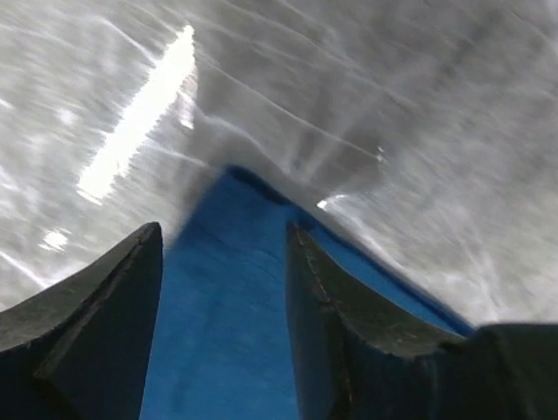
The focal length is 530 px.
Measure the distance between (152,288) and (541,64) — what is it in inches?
4.35

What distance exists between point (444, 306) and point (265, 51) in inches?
3.93

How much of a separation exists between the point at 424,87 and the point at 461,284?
6.7cm

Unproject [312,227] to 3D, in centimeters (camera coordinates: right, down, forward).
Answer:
(1.0, 0.5, 15.9)

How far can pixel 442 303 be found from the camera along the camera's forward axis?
17.3 cm

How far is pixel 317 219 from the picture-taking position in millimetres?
157

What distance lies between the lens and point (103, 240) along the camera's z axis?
170 millimetres

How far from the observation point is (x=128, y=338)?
10.9 cm

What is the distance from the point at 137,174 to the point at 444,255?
0.095 metres

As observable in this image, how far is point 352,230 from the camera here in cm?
15.9

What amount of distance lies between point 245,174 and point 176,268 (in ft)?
0.145

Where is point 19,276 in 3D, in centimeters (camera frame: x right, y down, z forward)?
(-9.3, 2.4, 18.3)

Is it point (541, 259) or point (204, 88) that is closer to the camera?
point (204, 88)

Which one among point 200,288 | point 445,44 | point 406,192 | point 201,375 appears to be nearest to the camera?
point 445,44

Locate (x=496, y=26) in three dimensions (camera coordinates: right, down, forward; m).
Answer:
(0.050, -0.043, 0.122)

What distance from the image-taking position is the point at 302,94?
0.135 meters

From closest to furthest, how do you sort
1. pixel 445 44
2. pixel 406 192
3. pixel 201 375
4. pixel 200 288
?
pixel 445 44 → pixel 406 192 → pixel 200 288 → pixel 201 375

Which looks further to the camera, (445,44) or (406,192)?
(406,192)

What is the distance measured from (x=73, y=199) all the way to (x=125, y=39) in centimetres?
5.7

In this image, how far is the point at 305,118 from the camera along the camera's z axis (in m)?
0.139

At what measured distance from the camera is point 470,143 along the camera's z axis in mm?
140

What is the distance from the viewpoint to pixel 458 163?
0.143 m

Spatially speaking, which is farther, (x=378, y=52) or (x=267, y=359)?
(x=267, y=359)
